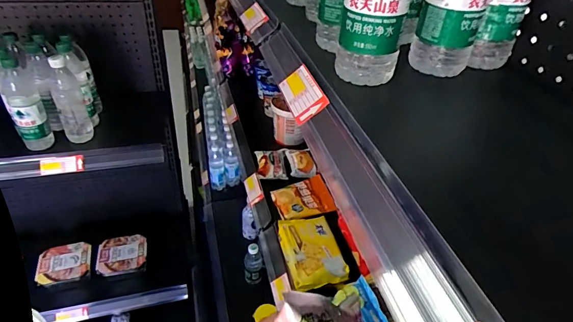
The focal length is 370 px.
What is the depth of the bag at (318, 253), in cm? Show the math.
Endpoints: (299, 219), (321, 287)
True size ≈ 12.8 cm
Apparent size = √((321 - 299)² + (287 - 219)²) = 71 px
Distance = focal length × true size / apparent size = 370 × 12.8 / 71 = 66.7 cm
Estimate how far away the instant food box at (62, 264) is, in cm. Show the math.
Endpoints: (36, 269), (90, 258)
True size ≈ 18.7 cm
Apparent size = √((90 - 36)² + (269 - 258)²) = 55 px
Distance = focal length × true size / apparent size = 370 × 18.7 / 55 = 125.8 cm
